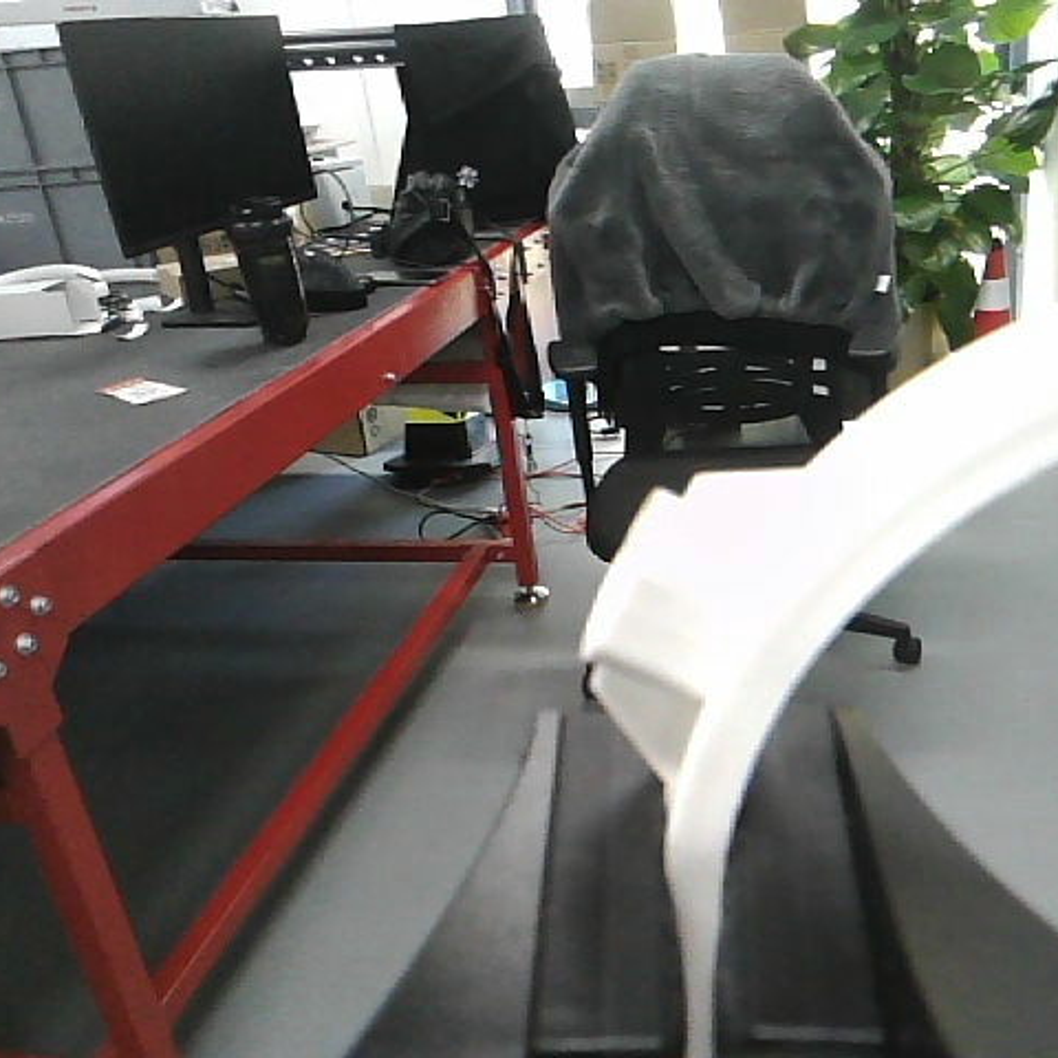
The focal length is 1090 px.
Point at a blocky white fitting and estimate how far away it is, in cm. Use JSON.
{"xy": [673, 618], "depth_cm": 8.9}
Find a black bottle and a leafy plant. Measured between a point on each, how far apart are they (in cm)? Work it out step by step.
Black bottle: at (265, 265), depth ≈ 153.3 cm
Leafy plant: at (937, 89), depth ≈ 261.6 cm
Difference across the image ≈ 134.2 cm
Depth difference = 261.6 - 153.3 = 108.3 cm
Distance = √(difference across the image² + depth difference²) = √(134.2² + 108.3²) = 172.4 cm
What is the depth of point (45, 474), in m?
1.18
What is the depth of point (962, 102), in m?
2.67
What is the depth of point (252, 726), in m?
2.01
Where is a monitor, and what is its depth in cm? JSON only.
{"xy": [188, 100], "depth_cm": 160.1}
